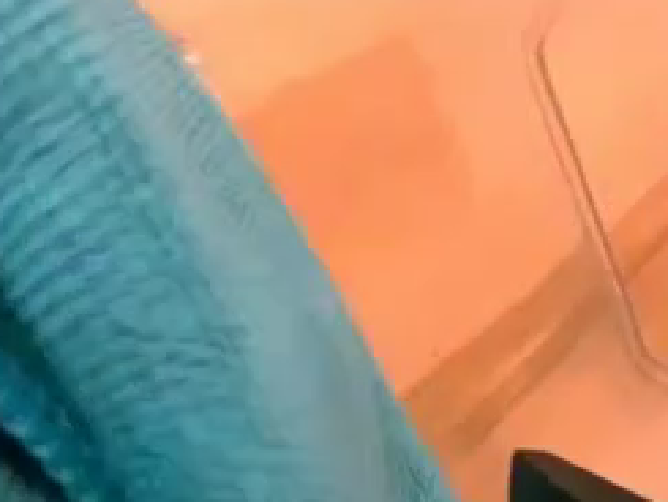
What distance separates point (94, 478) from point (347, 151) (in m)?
0.129

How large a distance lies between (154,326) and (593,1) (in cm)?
21.4

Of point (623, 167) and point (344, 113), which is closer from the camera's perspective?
point (344, 113)

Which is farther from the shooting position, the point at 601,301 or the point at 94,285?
the point at 601,301

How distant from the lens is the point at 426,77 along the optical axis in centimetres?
22.3

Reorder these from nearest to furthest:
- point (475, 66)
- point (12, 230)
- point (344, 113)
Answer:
point (12, 230) → point (344, 113) → point (475, 66)

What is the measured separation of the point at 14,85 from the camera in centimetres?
8.9

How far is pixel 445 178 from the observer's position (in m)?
0.223

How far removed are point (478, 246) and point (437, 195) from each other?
0.058 ft

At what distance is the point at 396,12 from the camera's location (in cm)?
22.1

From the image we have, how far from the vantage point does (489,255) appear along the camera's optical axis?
22.9 centimetres

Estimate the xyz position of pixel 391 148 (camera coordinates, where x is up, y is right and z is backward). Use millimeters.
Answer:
(24, 13, -213)

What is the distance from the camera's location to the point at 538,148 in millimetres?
245

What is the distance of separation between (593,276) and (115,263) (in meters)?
0.187

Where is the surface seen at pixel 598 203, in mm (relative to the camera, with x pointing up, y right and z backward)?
(13, 72, -258)

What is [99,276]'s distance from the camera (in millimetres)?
89

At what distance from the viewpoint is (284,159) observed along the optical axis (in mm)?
194

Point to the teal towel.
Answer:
(31, 353)
